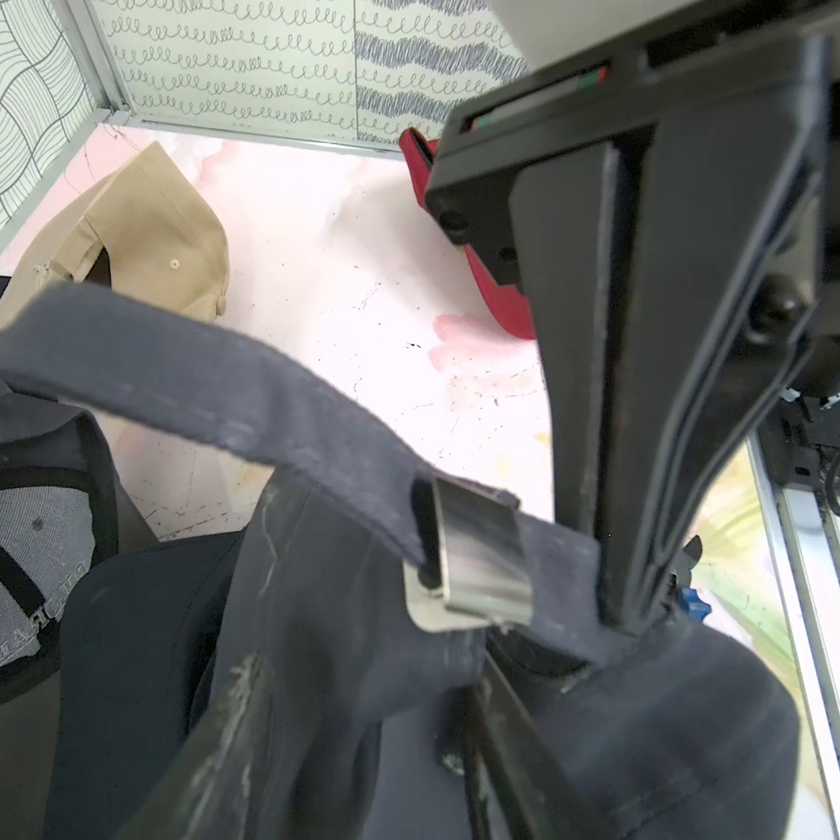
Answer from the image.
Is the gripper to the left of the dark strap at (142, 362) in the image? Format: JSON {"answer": false}
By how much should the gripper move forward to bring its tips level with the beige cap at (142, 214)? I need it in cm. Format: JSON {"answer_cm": 36.9}
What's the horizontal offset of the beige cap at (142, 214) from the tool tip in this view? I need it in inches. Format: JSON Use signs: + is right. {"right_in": -7.5}
